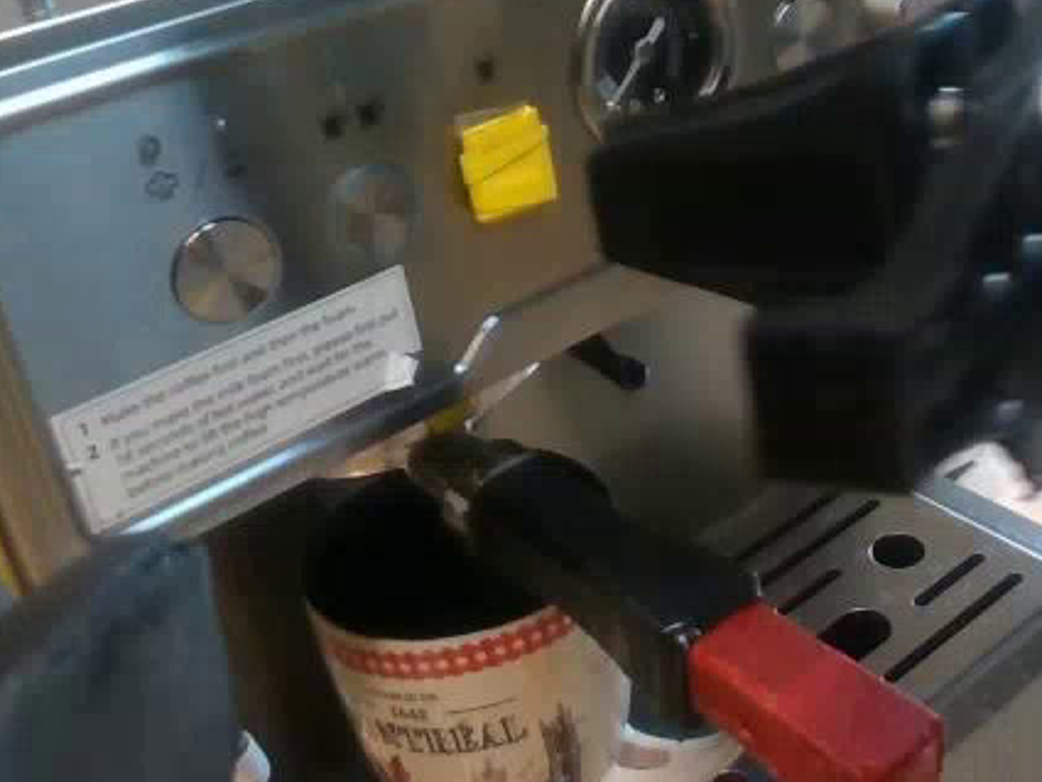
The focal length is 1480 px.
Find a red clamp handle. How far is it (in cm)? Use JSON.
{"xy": [847, 744], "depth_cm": 25.2}
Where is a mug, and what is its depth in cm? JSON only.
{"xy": [481, 702], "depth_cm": 35.4}
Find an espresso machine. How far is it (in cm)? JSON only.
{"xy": [204, 28], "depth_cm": 25.8}
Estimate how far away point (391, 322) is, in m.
0.294
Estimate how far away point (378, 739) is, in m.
0.370
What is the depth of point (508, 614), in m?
0.350
